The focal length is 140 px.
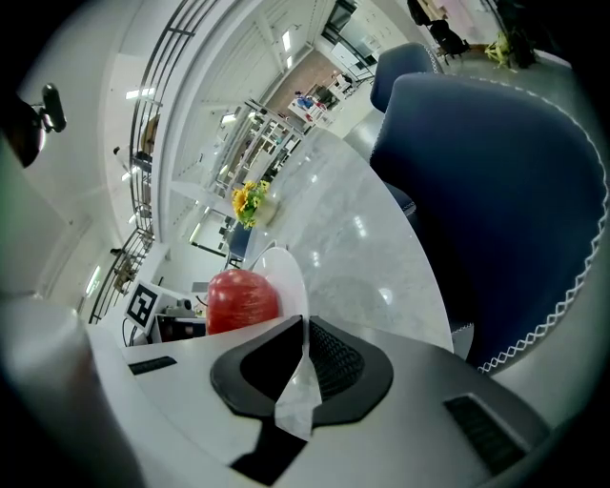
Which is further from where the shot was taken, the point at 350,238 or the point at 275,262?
the point at 350,238

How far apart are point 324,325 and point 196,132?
12.451 feet

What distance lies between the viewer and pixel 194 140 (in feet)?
7.168

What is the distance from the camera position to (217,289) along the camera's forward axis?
12.4 cm

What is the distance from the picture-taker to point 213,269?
470.8 cm

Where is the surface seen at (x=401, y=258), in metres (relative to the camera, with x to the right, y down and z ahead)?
(0.094, 0.012, 0.126)

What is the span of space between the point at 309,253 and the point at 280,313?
0.140 meters

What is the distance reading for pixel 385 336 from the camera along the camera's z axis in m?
0.067

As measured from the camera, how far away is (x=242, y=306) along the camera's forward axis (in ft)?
0.403

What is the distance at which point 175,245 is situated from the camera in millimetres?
4105

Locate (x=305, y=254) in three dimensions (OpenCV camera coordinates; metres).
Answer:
(0.000, 0.016, 0.264)

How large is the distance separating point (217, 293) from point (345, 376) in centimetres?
12.6

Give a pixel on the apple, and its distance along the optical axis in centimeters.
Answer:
(243,298), 12.5 centimeters

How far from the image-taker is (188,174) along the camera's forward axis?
8.446 feet

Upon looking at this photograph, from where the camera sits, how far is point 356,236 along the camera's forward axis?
0.185 meters

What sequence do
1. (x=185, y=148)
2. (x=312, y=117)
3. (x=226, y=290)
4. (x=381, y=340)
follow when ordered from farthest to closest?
1. (x=312, y=117)
2. (x=185, y=148)
3. (x=226, y=290)
4. (x=381, y=340)

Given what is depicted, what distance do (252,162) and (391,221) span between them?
3003 millimetres
